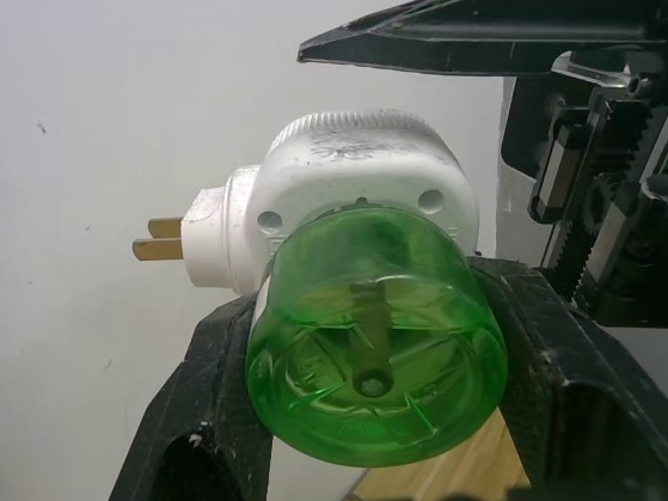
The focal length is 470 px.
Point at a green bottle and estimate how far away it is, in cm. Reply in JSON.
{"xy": [378, 355], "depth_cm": 7.4}
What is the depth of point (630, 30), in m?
0.085
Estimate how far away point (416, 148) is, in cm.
9.5
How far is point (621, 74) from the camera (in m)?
0.094
